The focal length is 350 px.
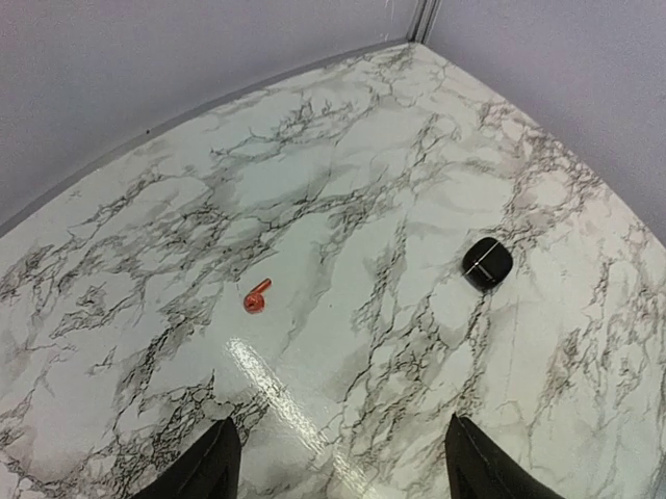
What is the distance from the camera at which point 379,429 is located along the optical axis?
0.247 metres

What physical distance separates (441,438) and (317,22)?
545 millimetres

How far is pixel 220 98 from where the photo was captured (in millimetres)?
420

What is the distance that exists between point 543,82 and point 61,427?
2.603 ft

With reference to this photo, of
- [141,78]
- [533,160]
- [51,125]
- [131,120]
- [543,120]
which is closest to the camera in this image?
[51,125]

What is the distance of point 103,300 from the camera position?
0.864ft

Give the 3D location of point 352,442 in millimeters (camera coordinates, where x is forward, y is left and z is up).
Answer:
(240, -10, -140)

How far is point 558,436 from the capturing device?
25.4cm

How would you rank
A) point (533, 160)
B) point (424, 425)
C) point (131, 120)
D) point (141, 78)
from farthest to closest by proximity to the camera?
point (533, 160) → point (131, 120) → point (141, 78) → point (424, 425)

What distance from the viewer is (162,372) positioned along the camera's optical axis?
244mm

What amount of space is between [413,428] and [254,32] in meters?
0.484

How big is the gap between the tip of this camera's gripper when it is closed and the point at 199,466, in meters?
0.043

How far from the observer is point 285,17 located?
0.401 meters

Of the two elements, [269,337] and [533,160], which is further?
[533,160]

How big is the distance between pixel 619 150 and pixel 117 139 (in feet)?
2.483

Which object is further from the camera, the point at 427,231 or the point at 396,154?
the point at 396,154

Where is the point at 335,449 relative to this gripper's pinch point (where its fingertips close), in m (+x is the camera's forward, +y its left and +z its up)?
(0.143, 0.004, -0.091)

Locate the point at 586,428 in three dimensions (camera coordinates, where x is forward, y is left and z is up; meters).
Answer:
(0.259, -0.244, -0.170)

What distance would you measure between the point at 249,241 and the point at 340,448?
194mm

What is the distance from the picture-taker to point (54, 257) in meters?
0.274

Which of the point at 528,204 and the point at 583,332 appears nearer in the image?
the point at 583,332

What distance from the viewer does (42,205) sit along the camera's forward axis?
30.4 centimetres

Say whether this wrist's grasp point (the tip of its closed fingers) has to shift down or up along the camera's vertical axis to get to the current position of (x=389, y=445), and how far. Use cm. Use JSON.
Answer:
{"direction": "down", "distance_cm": 9.2}

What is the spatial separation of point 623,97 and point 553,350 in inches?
17.20

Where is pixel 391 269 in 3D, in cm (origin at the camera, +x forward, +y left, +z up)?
(32.0, -4.8, -1.2)

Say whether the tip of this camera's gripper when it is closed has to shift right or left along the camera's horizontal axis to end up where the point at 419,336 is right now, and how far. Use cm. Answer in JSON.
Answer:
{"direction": "right", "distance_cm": 6.8}

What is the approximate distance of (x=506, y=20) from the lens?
47.4 centimetres
